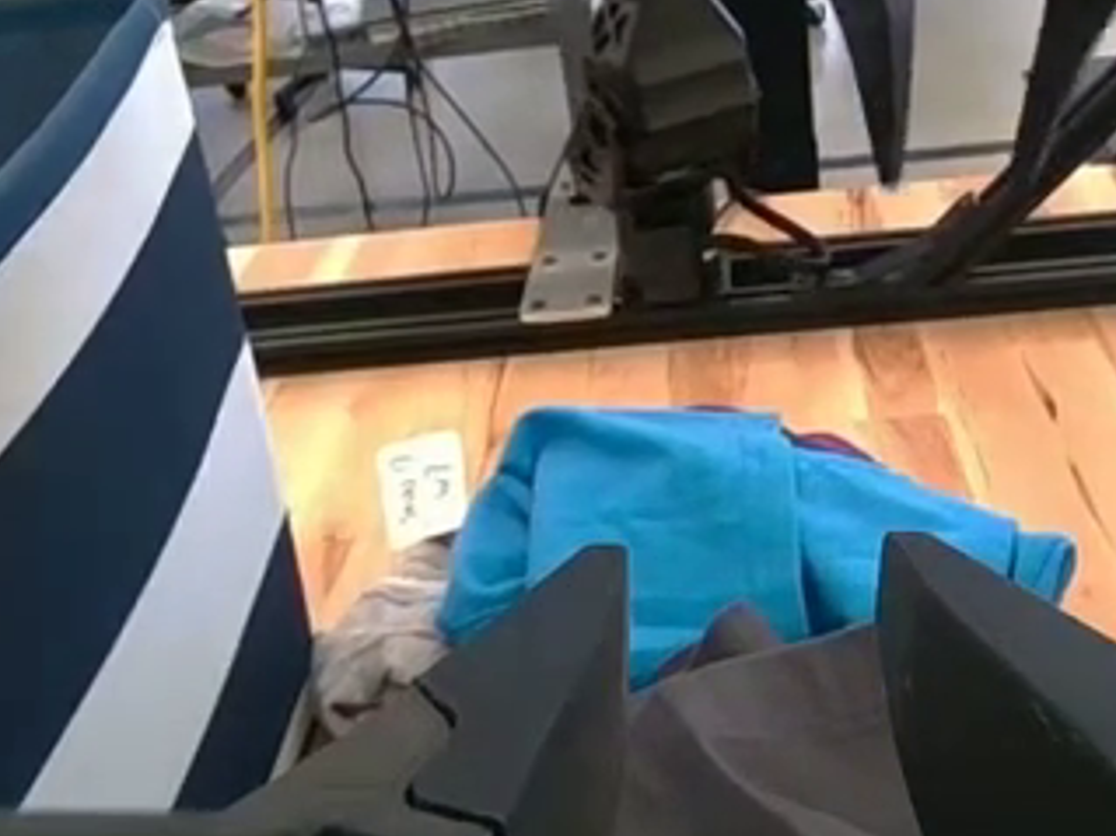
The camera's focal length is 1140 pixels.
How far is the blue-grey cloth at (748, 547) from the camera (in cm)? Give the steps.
True span ≈ 21.2 cm
Edges: (456, 547), (1072, 547)
Span in pixels = 1072 − 456 = 616 px
Depth = focal length × true span ÷ span in pixels = 1140 × 21.2 ÷ 616 = 39.2 cm
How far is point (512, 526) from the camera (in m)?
0.411
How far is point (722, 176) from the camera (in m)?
0.604
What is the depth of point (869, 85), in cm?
34.1
